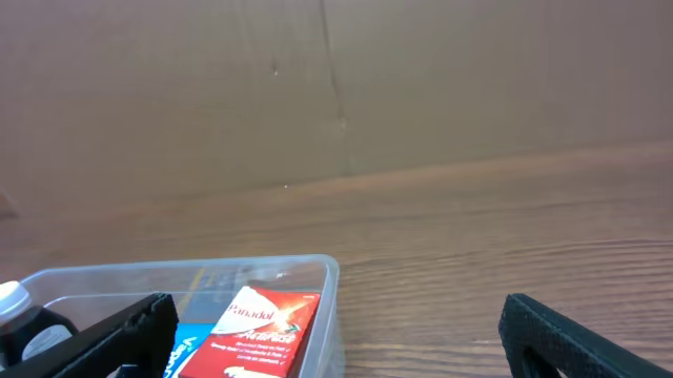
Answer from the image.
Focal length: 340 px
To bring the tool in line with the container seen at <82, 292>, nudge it left.
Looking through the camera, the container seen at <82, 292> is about 34.0 centimetres away.
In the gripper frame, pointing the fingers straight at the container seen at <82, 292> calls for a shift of 25.4 centimetres to the left and 16.6 centimetres down.
